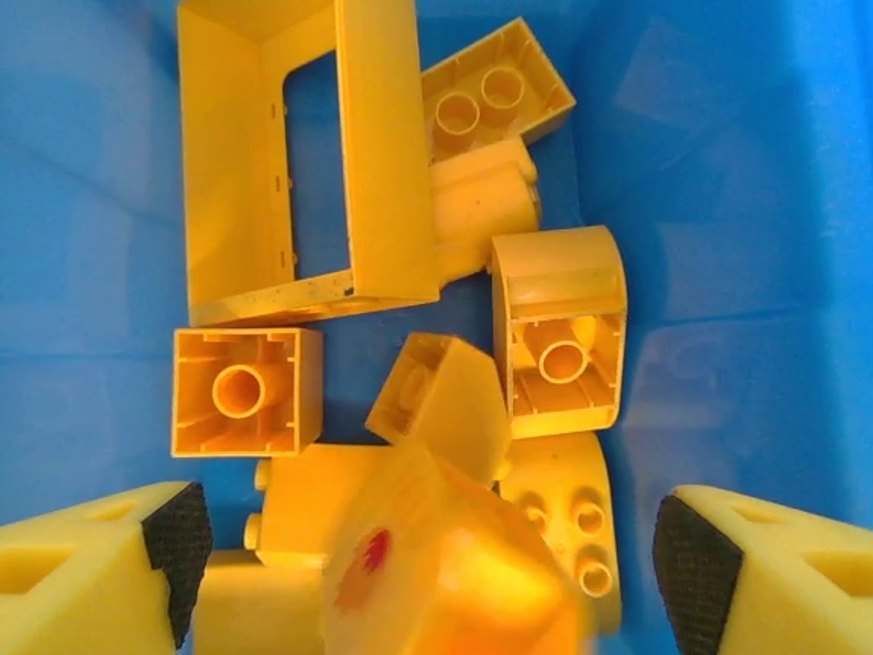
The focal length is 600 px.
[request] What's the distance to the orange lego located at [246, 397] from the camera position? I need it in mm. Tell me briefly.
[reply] 152 millimetres or so.
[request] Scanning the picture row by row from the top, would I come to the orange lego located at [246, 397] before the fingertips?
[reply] Yes.
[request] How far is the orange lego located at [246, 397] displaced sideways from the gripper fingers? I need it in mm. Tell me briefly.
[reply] Approximately 47 millimetres to the left.
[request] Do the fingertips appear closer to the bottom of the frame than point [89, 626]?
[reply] No.
